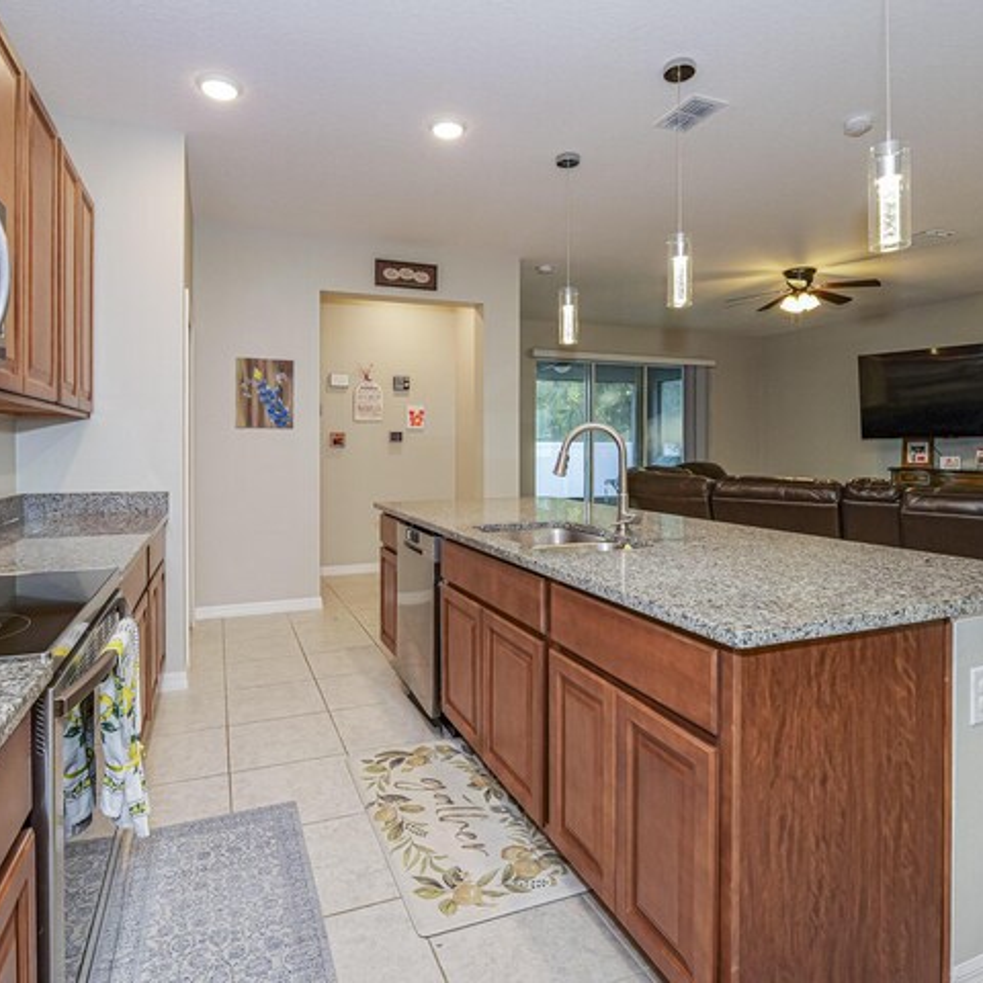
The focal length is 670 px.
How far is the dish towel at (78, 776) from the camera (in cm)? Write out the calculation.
Opposite edges: (77, 705), (80, 833)
True size ≈ 22.5 cm
Apparent size = √((80 - 77)² + (833 - 705)²) = 128 px
Distance from the camera = focal length × true size / apparent size = 670 × 22.5 / 128 = 117.8 cm
